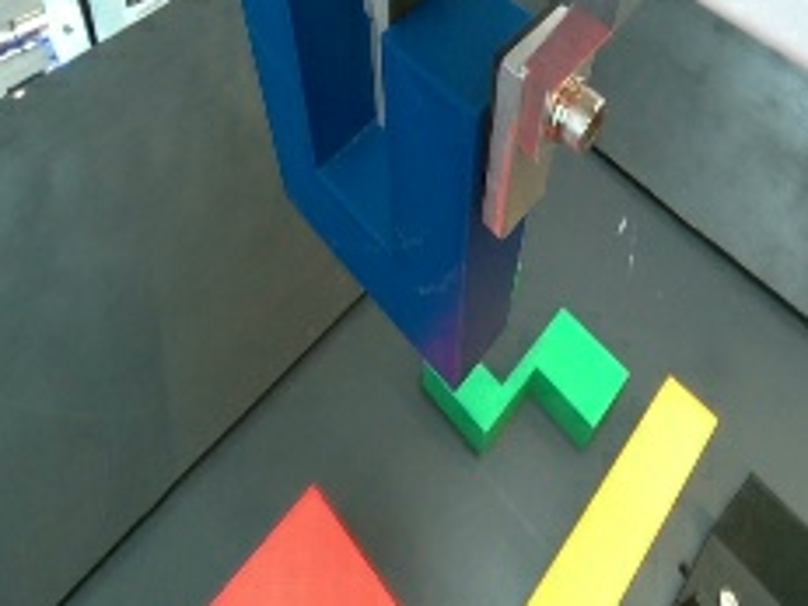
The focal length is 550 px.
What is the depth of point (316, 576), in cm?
30.0
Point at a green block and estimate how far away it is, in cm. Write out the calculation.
Pixel: (568, 373)
Opposite edges: (455, 425), (614, 359)
Size in the image = √((614 − 455)² + (425 − 359)²) = 172 px
Real size ≈ 11.9 cm
Distance = focal length × real size ÷ size in the image = 550 × 11.9 ÷ 172 = 38.1 cm
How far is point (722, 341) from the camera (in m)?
0.437
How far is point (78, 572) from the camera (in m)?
0.339
